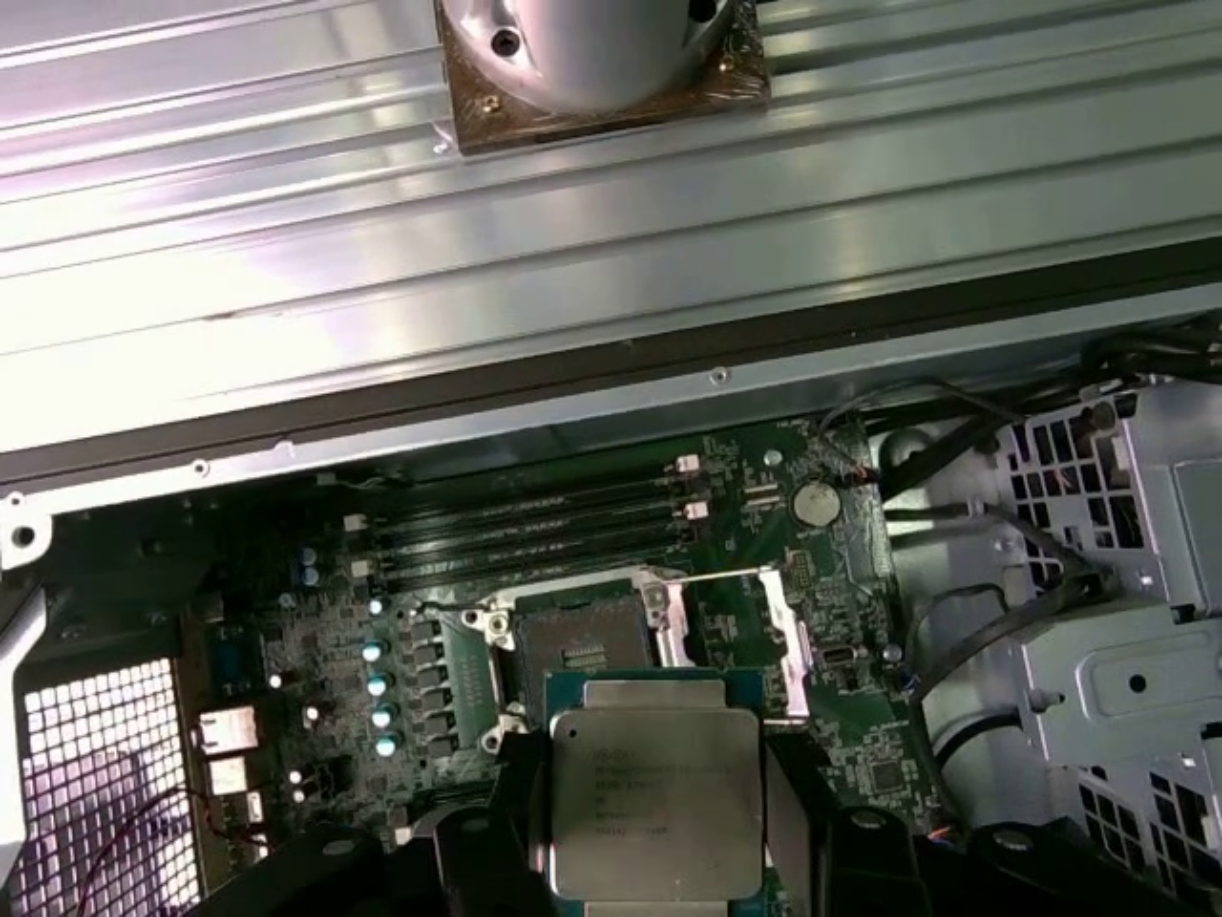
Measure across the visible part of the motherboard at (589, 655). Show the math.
True size ≈ 29.9 cm
Endpoints: (217, 698), (896, 620)
Apparent size = √((896 − 217)² + (698 − 620)²) = 683 px
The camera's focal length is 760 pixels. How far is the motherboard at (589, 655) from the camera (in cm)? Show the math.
Depth = focal length × true size ÷ apparent size = 760 × 29.9 ÷ 683 = 33.3 cm
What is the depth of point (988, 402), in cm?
32.6
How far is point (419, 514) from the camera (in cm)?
34.2
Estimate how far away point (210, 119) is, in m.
0.384
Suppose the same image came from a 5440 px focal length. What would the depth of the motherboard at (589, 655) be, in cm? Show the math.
Depth = focal length × true size ÷ apparent size = 5440 × 29.9 ÷ 683 = 238.1 cm
